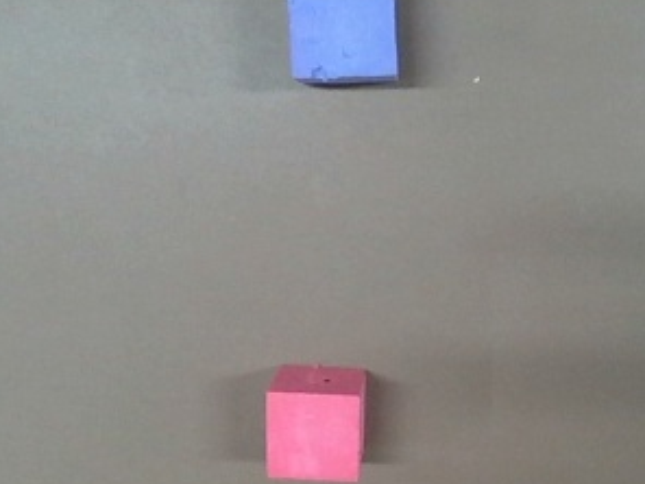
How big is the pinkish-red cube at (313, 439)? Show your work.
Real size ≈ 7.7 cm
Endpoints: (311, 479), (318, 366)
Size in pixels = √((318 − 311)² + (479 − 366)²) = 113 px
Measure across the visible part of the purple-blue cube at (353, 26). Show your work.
Real size ≈ 6.3 cm
Endpoints: (286, 30), (397, 25)
Size in pixels = √((397 − 286)² + (30 − 25)²) = 111 px
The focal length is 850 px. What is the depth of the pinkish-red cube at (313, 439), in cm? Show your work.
Depth = focal length × real size / size in pixels = 850 × 7.7 / 113 = 57.9 cm
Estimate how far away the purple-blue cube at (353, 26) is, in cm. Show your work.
Depth = focal length × real size / size in pixels = 850 × 6.3 / 111 = 48.2 cm
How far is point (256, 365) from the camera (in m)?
0.587
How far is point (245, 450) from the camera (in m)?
0.602
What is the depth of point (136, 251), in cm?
57.2
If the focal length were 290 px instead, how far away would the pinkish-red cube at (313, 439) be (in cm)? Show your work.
Depth = focal length × real size / size in pixels = 290 × 7.7 / 113 = 19.8 cm
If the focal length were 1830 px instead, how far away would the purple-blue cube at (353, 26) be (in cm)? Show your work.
Depth = focal length × real size / size in pixels = 1830 × 6.3 / 111 = 103.9 cm
